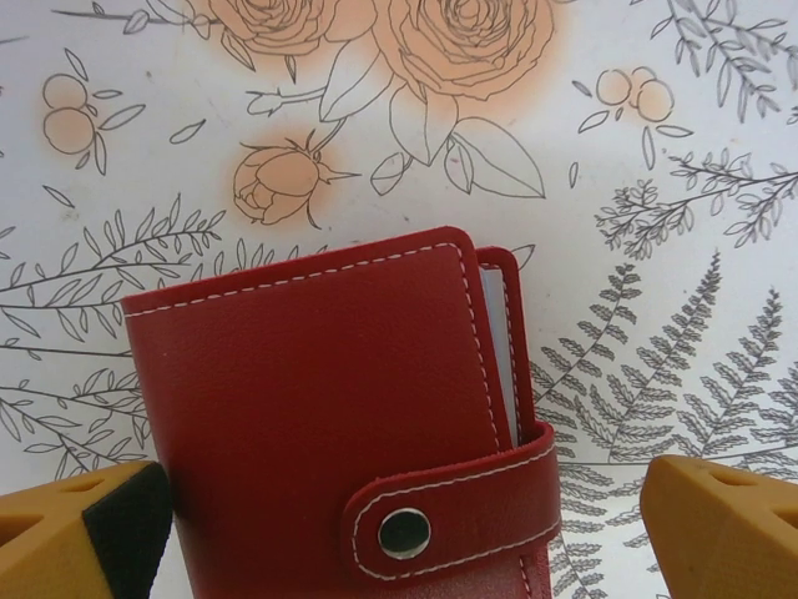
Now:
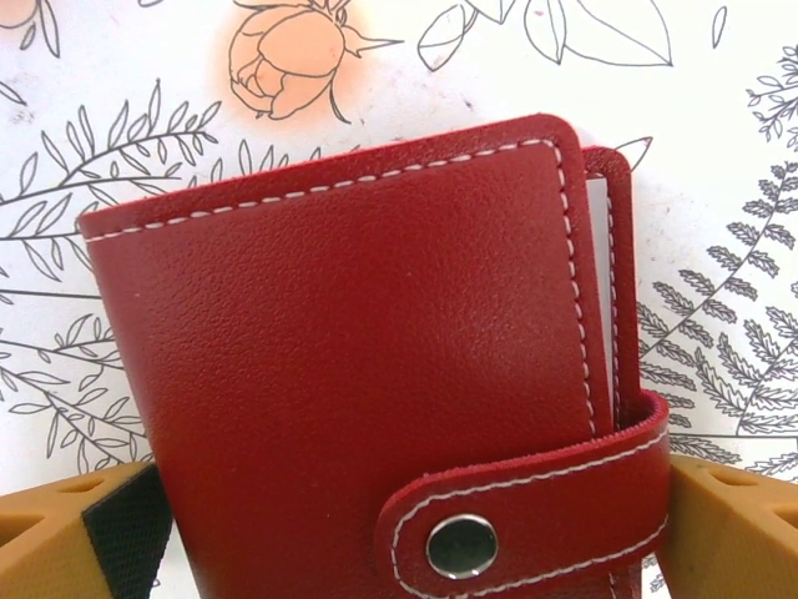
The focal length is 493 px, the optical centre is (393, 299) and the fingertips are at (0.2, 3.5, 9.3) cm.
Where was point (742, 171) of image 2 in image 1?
[596, 268]
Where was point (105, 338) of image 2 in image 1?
[117, 388]
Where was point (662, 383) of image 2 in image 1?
[552, 423]
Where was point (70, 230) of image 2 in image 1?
[97, 301]
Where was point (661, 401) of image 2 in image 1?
[549, 427]
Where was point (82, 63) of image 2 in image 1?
[122, 179]
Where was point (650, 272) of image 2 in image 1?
[538, 339]
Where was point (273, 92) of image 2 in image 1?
[265, 206]
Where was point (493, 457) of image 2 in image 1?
[425, 466]
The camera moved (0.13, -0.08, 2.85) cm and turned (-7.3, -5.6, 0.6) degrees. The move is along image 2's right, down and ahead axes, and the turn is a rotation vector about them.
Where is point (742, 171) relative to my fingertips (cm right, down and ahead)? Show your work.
Match in image 1: (596, 268)
Lens distortion: small
Corrected for the turn = (596, 268) rotated by (7.3, 5.6, -0.6) degrees = (658, 198)
Shift in x = 658 − 742 = -84 px
Pixels from centre = 658 − 393 = 265 px
Depth = (focal length × move right − pixels from centre × move ahead) / shift = (493 × 0.13 − 265 × 2.85) / (-84) = (64.09 − 755.25) / (-84) = -691.16 / (-84) = 8.2 cm
Right of the camera = (x − centre x) × depth / focal length = (742 − 393) × 8.2 / 493 = 5.8 cm
Down from the camera = (y − centre y) × depth / focal length = (171 − 299) × 8.2 / 493 = -2.1 cm
Offset = (right, down, depth) − fingertips = (5.8, -2.1, 8.2) − (0.2, 3.5, 9.3) = (5.6, -5.6, -1.1) cm
Is that point where the fingertips would close? no
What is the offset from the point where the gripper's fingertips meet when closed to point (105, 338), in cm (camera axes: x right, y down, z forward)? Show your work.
Match in image 1: (117, 388)
Lens distortion: small
Corrected for the turn = (117, 388) rotated by (7.3, 5.6, -0.6) degrees = (181, 324)
Shift in x = 181 − 105 = 76 px
Pixels from centre = 181 − 393 = -212 px
Depth = (focal length × move right − pixels from centre × move ahead) / shift = (493 × 0.13 − (-212) × 2.85) / 76 = (64.09 − (-604.2)) / 76 = 668.29 / 76 = 8.8 cm
Right of the camera = (x − centre x) × depth / focal length = (105 − 393) × 8.8 / 493 = -5.1 cm
Down from the camera = (y − centre y) × depth / focal length = (338 − 299) × 8.8 / 493 = 0.7 cm
Offset = (right, down, depth) − fingertips = (-5.1, 0.7, 8.8) − (0.2, 3.5, 9.3) = (-5.3, -2.8, -0.5) cm
Is that point where the fingertips would close? no
